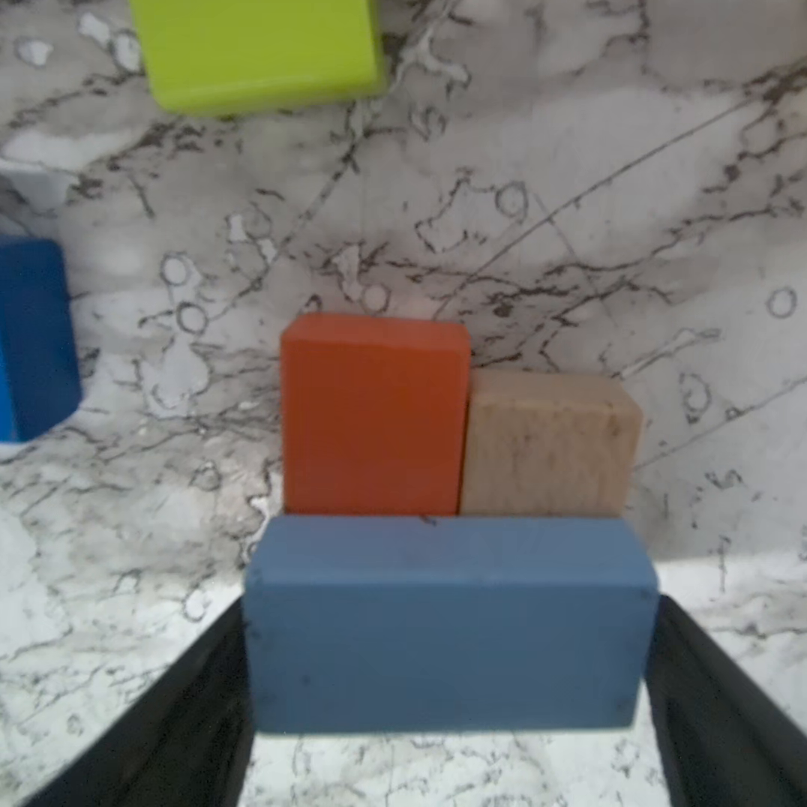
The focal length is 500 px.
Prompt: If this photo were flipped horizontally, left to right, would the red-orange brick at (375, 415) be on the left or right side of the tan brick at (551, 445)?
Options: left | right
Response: right

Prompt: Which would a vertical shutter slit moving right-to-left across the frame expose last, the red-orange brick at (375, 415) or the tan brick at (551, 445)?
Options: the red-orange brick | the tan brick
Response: the red-orange brick

